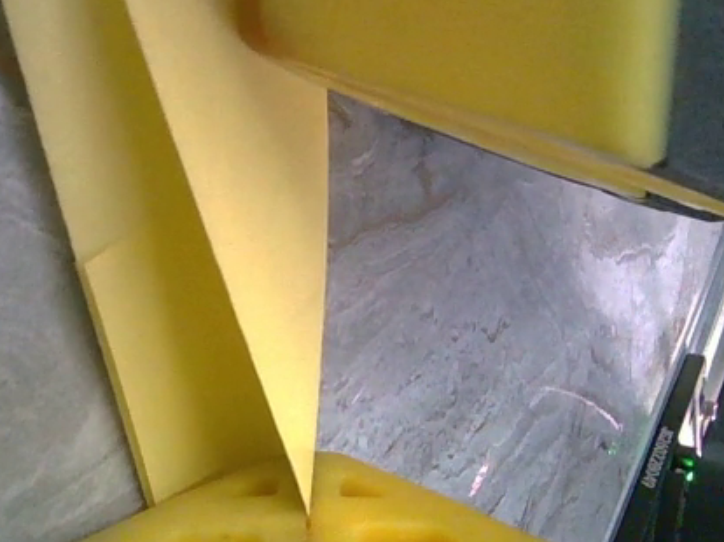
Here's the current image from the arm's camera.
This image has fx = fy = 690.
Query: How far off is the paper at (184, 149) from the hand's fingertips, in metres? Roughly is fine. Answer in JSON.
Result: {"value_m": 0.05}
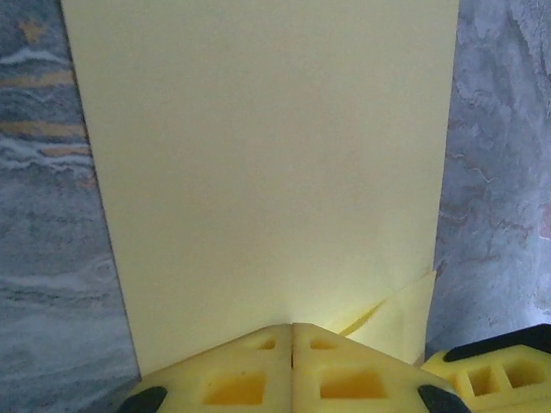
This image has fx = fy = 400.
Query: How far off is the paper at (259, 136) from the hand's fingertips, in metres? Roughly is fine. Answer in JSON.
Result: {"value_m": 0.05}
